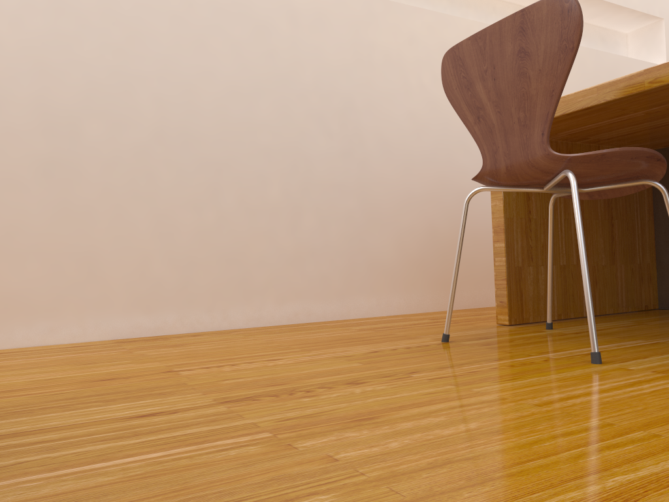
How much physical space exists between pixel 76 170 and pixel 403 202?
1.15 metres

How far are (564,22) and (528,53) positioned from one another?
0.09 m

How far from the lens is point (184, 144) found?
1.82 metres

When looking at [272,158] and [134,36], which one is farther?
[272,158]

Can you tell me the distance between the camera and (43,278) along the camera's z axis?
5.27 ft

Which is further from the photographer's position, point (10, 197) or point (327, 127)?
point (327, 127)

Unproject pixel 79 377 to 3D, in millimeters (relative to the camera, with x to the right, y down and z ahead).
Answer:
(-473, 234, 1074)

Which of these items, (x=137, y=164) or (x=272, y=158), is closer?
(x=137, y=164)

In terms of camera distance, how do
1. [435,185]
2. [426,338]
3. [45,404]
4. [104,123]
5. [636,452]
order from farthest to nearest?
[435,185] → [104,123] → [426,338] → [45,404] → [636,452]

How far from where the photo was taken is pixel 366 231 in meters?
2.13

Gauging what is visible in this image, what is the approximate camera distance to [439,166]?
232 centimetres

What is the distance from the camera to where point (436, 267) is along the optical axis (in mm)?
2290

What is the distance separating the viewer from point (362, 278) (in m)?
2.12

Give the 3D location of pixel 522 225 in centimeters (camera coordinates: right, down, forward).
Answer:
(56, -8, 171)

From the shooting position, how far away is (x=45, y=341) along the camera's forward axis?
1602mm

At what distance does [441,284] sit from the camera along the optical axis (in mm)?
2298

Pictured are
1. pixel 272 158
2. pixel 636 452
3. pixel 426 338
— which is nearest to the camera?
pixel 636 452

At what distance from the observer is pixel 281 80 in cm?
199

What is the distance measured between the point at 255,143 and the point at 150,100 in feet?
1.16

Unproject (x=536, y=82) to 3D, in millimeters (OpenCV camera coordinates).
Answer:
(400, -336, 1151)

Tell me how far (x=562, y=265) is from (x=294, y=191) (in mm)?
904

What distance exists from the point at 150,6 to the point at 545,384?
5.21 feet

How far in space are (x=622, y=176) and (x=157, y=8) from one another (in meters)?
1.42
